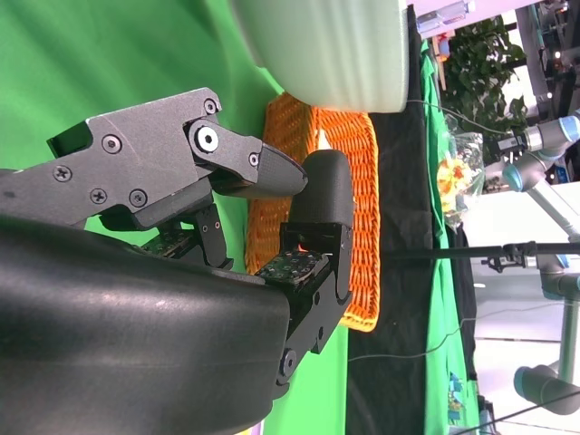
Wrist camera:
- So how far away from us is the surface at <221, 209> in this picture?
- 0.318 metres or so.
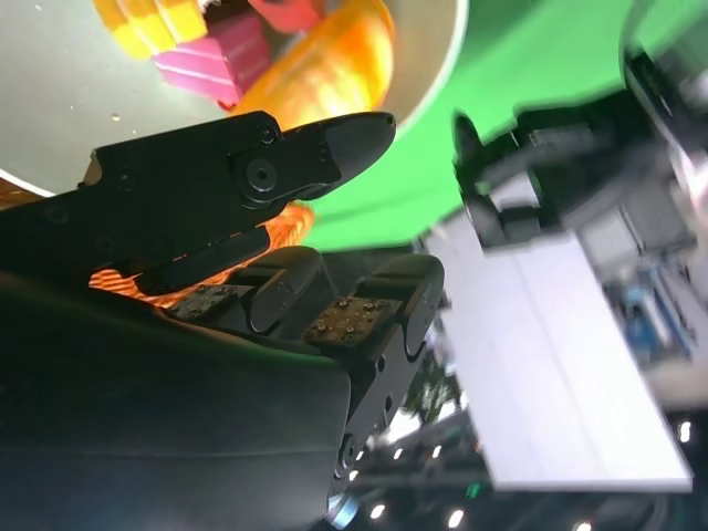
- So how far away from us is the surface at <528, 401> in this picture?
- 2.483 metres or so.
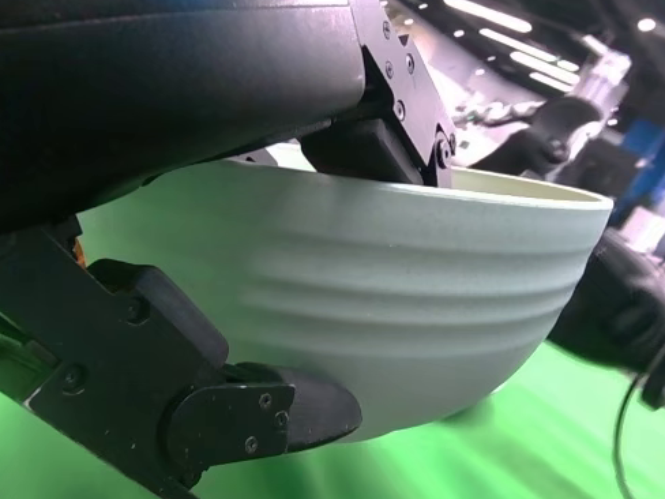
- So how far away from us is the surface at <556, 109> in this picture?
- 2.036 metres or so.
